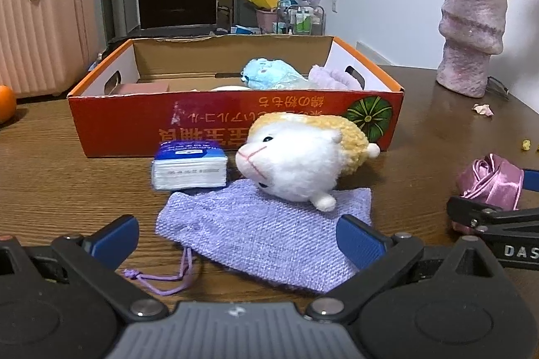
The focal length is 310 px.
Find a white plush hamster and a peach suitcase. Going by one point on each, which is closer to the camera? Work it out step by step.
White plush hamster: at (293, 160), depth ≈ 17.1 cm
Peach suitcase: at (17, 26), depth ≈ 35.7 cm
Comparison: 17.1 < 35.7
Answer: white plush hamster
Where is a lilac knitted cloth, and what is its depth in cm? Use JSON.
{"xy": [261, 235], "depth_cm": 17.6}
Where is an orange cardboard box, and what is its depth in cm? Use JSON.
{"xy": [114, 125], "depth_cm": 27.7}
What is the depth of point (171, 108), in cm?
26.9
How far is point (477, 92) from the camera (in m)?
0.45
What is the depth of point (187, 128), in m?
0.28
